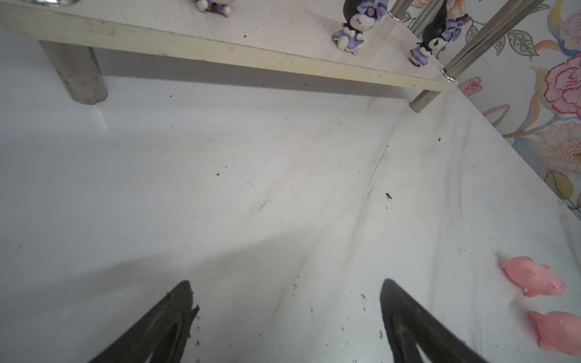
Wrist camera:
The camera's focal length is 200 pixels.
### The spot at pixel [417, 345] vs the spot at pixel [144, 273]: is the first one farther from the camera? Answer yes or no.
No

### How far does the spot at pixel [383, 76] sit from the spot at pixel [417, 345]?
Approx. 0.249 m

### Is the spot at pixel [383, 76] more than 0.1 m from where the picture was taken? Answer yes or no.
Yes

